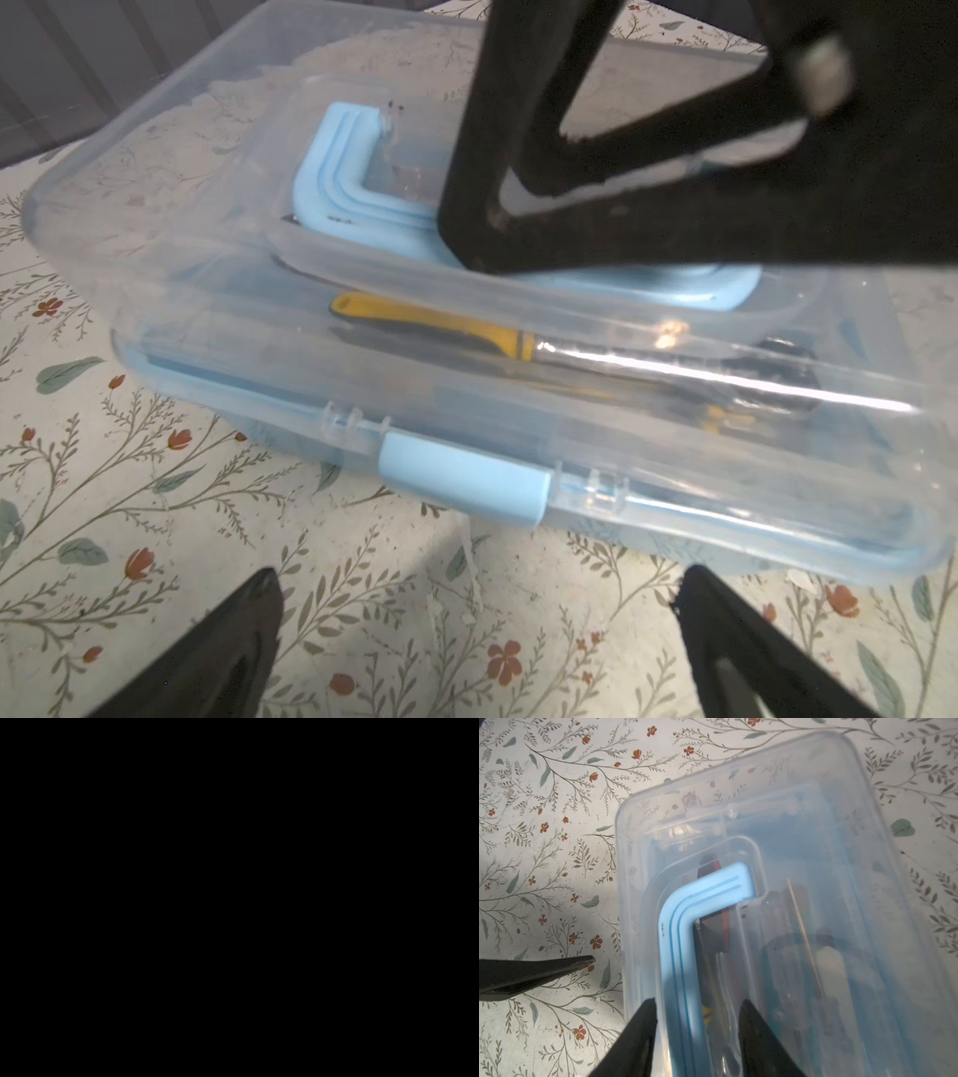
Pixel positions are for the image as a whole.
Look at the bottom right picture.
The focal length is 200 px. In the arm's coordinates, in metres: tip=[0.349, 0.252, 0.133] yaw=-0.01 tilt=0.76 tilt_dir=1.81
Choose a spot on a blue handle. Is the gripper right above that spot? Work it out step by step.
Blue handle: at (685, 922)
Going straight down, the gripper lands at: (702, 1004)
Error right in the picture ~ -0.010 m
Error up in the picture ~ 0.042 m
Picture right, in the arm's axes = (cos(yaw), sin(yaw)) = (cos(-0.01), sin(-0.01)) = (1.000, -0.010)
Picture up, in the arm's axes = (-sin(yaw), cos(yaw)) = (0.010, 1.000)
Move = error right * picture right + error up * picture up = -0.010 * (1.000, -0.010) + 0.042 * (0.010, 1.000) = (-0.010, 0.042) m
New position = tip + move = (0.349, 0.252) + (-0.010, 0.042) = (0.339, 0.294) m
Distance to move = sqrt((-0.010)**2 + 0.042**2) = 0.043 m
Lined up (within 0.02 m)? 0.043 >= 0.02, so no
